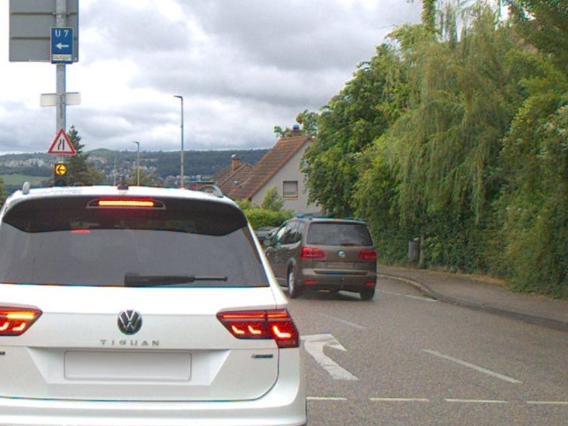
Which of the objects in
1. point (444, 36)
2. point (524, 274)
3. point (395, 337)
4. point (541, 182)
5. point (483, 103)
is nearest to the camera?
point (395, 337)

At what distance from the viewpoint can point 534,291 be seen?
27241 millimetres

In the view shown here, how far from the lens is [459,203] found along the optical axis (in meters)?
37.3

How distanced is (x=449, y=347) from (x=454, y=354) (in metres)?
0.98

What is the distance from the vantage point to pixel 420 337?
17385 millimetres

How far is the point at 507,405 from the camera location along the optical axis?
11.2 meters

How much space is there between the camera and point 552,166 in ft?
74.0

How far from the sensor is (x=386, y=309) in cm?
2289

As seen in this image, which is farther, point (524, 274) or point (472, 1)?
point (472, 1)

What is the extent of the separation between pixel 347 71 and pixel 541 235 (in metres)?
25.4

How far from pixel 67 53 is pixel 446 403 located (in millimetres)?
25854

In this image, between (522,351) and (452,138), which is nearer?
(522,351)

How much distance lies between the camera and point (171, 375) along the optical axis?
5.61 meters

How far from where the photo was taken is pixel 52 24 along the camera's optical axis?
3528 cm

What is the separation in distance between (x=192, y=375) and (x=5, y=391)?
2.76ft

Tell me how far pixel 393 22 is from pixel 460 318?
21.9 m

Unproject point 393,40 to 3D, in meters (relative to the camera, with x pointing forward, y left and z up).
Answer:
(41.78, -3.50, 5.37)

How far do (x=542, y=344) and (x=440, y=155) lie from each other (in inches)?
683

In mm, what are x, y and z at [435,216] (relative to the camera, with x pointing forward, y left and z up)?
(40423, -4709, -112)

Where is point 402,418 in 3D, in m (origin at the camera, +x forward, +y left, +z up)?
(10.16, -0.92, -1.56)

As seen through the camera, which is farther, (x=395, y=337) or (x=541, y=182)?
(x=541, y=182)

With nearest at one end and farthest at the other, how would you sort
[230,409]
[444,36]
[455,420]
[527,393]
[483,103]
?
1. [230,409]
2. [455,420]
3. [527,393]
4. [483,103]
5. [444,36]

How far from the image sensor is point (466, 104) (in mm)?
33043
